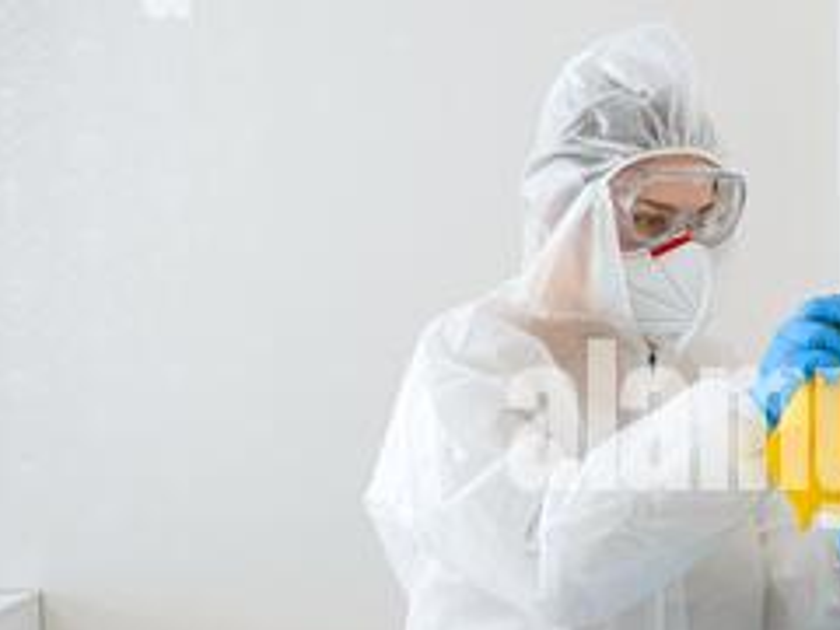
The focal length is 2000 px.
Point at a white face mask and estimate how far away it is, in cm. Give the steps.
Location: (670, 292)
Endpoints: (663, 348), (680, 246)
Size in the image = sqrt((680 - 663)**2 + (348 - 246)**2) = 103 px
Real size ~ 12.3 cm
Depth = focal length * real size / size in the image = 2000 * 12.3 / 103 = 238.8 cm
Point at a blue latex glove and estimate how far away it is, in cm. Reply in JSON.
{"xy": [813, 348], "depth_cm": 199.7}
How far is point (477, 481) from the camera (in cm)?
213.6
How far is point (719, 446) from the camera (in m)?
1.989
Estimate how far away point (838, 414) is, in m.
1.968
